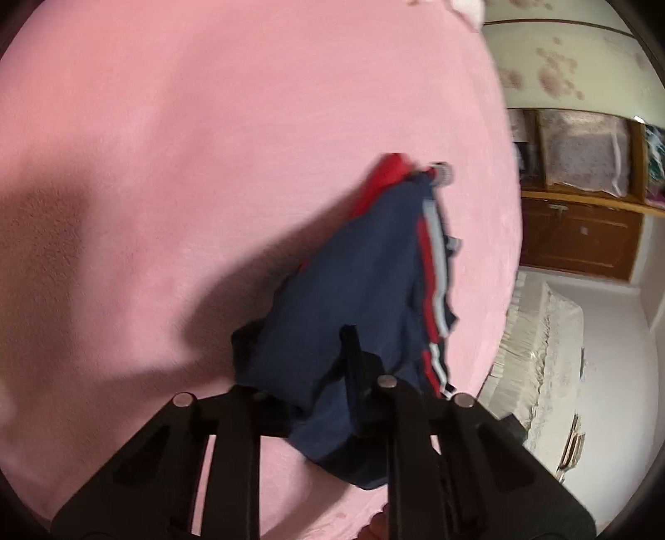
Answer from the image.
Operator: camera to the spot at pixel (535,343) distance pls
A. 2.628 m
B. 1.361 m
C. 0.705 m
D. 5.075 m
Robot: B
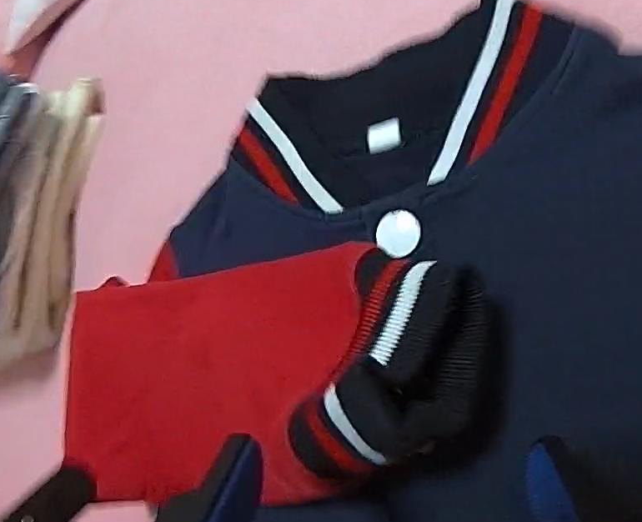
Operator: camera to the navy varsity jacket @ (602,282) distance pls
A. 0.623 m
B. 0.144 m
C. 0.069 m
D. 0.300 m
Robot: B
